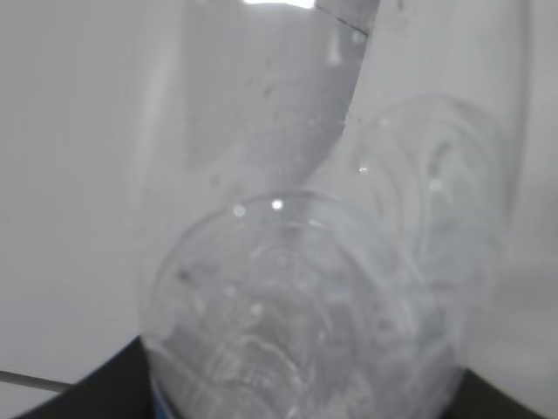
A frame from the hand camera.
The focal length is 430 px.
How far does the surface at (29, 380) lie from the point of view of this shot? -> 31.1 centimeters
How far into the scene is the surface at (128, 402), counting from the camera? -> 6.8 centimeters
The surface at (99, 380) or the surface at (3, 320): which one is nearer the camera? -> the surface at (99, 380)
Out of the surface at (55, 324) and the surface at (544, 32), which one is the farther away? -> the surface at (55, 324)
